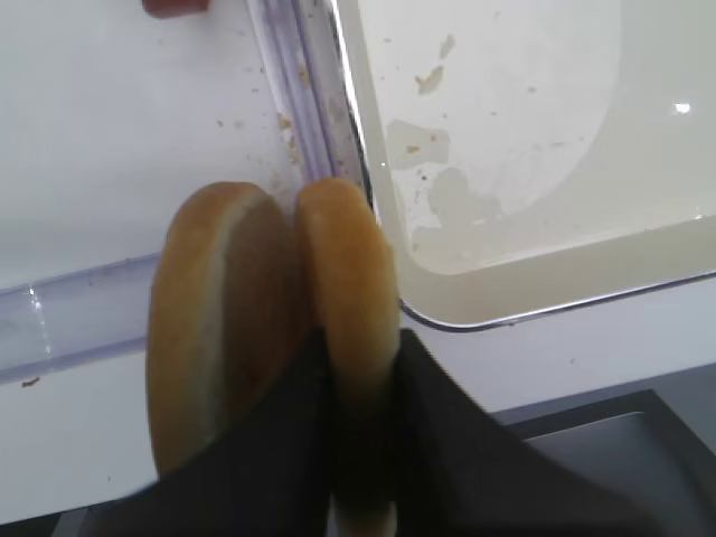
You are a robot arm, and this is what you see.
The point at (118,171) has a depth from the camera of 182 millimeters.
The actual distance between the point at (421,209) and the desk @ (112,113) is close to 107 millimeters.
In camera coordinates, the desk @ (112,113) has a depth of 175 millimeters.
